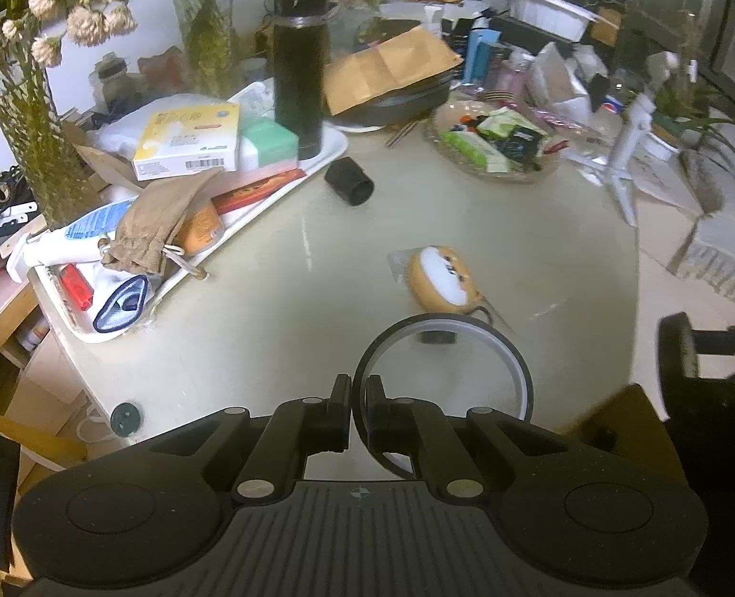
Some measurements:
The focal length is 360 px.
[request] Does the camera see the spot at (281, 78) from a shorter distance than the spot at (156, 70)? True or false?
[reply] true
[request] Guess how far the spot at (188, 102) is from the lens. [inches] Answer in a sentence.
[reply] Relative to the camera, the spot at (188, 102) sits at a depth of 14.0 in.
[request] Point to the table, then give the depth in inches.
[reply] (457, 214), 16.3 in
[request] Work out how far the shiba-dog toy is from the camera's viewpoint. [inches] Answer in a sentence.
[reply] The camera is separated from the shiba-dog toy by 11.5 in.
